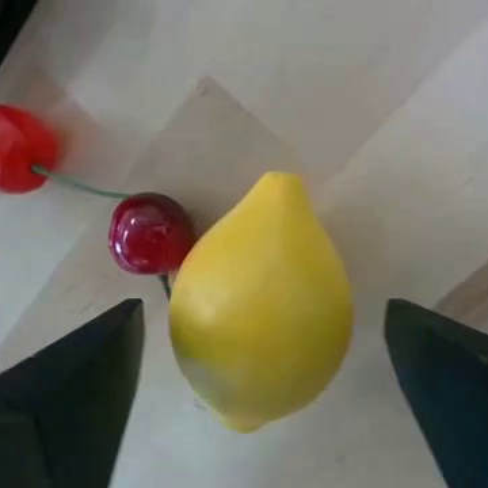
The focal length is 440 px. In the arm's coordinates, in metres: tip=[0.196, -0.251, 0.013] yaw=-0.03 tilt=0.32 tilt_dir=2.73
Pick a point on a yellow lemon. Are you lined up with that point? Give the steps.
Yellow lemon: at (260, 301)
Where the gripper would land: (278, 320)
Offset right in the picture ≈ 0.001 m
Offset up in the picture ≈ 0.013 m
Picture right, in the arm's axes = (cos(yaw), sin(yaw)) = (cos(-0.03), sin(-0.03)) = (1.000, -0.030)
Picture up, in the arm's axes = (-sin(yaw), cos(yaw)) = (0.030, 1.000)
Move = offset right · picture right + offset up · picture up = 0.001 · (1.000, -0.030) + 0.013 · (0.030, 1.000) = (0.001, 0.013) m
Target = tip + move = (0.196, -0.251) + (0.001, 0.013) = (0.197, -0.238) m
Length of the move = √(0.001² + 0.013²) = 0.013 m
Lined up (within 0.02 m)? 0.013 < 0.02, so yes
